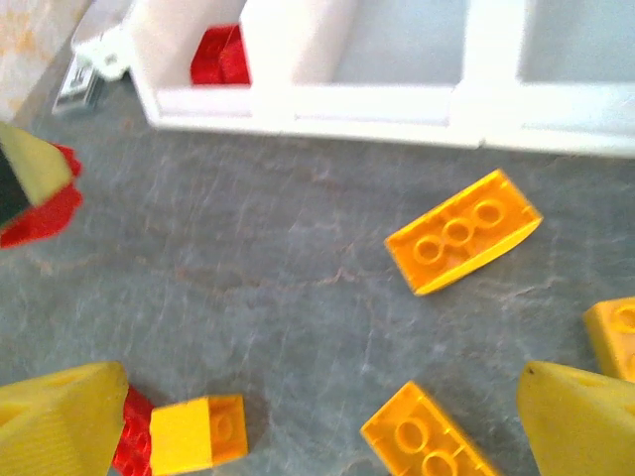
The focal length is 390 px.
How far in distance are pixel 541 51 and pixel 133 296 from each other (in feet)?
1.019

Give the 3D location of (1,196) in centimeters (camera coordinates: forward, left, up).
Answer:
(14.4, 12.0, 1.4)

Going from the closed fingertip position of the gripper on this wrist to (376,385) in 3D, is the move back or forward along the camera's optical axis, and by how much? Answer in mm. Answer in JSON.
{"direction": "forward", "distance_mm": 103}

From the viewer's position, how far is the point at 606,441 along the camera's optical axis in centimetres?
6.6

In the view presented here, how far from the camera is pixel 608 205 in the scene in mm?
180

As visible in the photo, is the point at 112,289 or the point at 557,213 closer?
the point at 557,213

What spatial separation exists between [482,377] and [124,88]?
402 mm

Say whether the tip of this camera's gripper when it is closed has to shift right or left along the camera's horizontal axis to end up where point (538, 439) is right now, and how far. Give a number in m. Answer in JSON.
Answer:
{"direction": "right", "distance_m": 0.048}

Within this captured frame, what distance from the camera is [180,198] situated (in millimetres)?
300

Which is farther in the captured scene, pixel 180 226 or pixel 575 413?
pixel 180 226

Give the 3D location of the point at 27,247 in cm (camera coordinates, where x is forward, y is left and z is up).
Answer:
(36.4, 27.9, -1.2)

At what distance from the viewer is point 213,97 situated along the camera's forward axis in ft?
0.837

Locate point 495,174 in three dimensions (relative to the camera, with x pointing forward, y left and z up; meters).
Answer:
(0.183, -0.083, 0.029)

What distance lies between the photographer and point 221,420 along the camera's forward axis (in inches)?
8.01

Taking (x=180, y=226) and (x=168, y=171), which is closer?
(x=180, y=226)

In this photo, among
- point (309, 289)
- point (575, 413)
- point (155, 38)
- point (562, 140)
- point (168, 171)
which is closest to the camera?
point (575, 413)

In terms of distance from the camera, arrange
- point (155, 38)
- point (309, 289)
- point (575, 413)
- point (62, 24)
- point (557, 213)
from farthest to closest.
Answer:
1. point (62, 24)
2. point (155, 38)
3. point (309, 289)
4. point (557, 213)
5. point (575, 413)

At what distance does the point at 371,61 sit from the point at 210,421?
0.789 feet

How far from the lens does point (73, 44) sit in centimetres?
35.0

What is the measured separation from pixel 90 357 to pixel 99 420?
0.241 metres

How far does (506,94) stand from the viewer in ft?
0.564

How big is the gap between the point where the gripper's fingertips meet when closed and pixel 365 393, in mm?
115

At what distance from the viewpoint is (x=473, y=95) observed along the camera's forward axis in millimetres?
178

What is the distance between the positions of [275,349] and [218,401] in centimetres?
4.1

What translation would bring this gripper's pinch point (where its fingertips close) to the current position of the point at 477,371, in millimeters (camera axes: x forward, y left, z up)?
(87, -73, -29)

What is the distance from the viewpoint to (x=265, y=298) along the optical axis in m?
0.239

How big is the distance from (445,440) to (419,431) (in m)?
0.011
